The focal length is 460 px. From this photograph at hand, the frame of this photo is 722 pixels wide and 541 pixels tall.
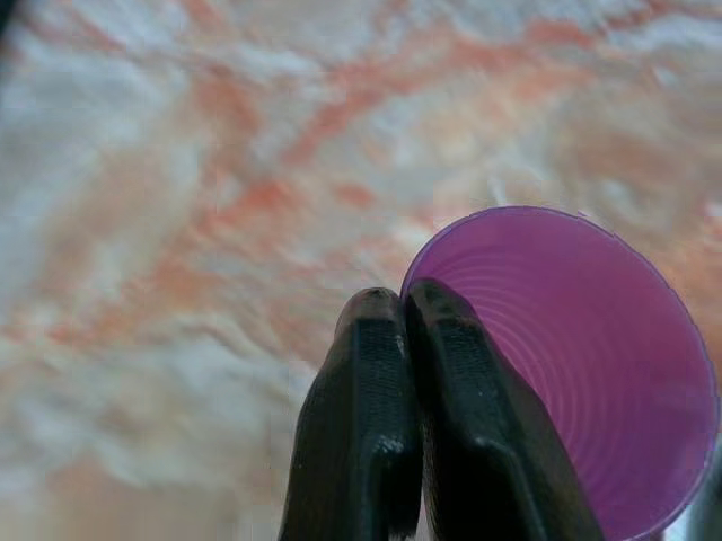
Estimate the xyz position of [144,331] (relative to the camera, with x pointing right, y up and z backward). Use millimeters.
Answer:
(-112, -32, -234)

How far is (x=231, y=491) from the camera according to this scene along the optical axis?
0.630 feet

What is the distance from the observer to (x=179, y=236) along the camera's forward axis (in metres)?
0.268

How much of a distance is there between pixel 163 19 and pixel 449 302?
0.439m

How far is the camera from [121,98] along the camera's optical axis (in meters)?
0.341

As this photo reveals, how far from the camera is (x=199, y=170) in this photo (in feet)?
0.979

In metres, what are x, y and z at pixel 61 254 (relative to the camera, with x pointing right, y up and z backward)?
(-0.173, 0.009, -0.261)

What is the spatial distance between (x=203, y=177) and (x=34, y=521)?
0.197 metres

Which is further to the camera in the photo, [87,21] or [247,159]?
[87,21]

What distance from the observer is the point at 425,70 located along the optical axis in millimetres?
358

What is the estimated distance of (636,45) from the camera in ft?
1.239

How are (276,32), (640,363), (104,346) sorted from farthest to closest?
(276,32), (104,346), (640,363)

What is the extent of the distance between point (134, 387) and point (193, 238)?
90mm

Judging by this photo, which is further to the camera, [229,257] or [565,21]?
[565,21]

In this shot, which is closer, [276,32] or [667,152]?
[667,152]

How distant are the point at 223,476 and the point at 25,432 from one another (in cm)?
9.4

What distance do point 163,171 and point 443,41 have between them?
248mm

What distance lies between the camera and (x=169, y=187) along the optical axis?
0.290 m

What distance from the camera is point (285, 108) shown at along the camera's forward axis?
0.333m

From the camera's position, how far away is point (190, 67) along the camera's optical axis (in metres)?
0.362

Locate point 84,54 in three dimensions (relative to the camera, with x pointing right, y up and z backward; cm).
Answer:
(-22.9, 17.6, -37.4)

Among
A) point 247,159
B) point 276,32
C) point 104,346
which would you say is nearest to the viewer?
point 104,346

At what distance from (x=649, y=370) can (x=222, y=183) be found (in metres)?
0.253
